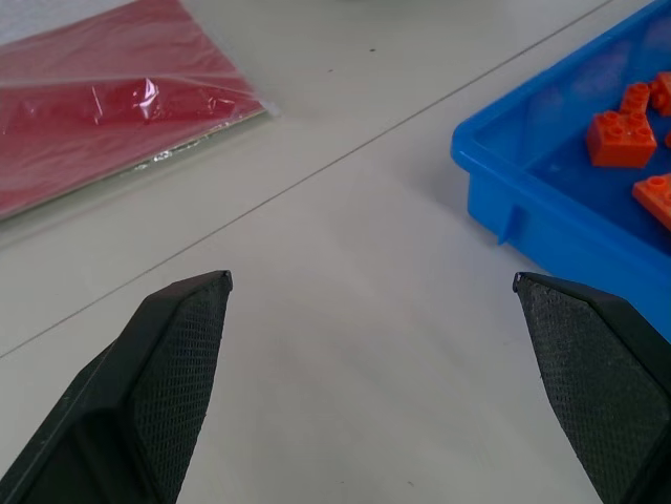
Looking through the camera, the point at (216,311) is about 9.2 cm away.
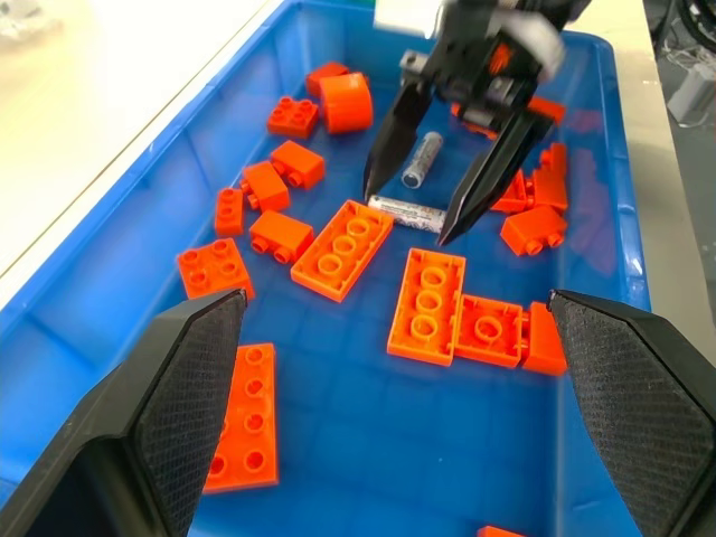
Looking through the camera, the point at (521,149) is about 21.2 cm away.
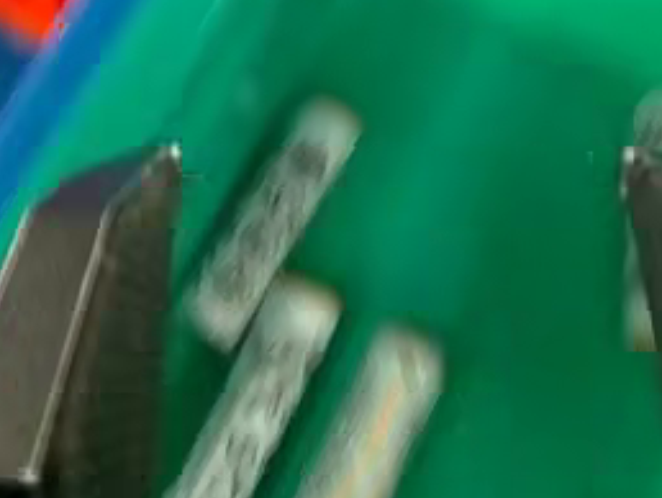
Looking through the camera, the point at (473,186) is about 20.5 cm away.
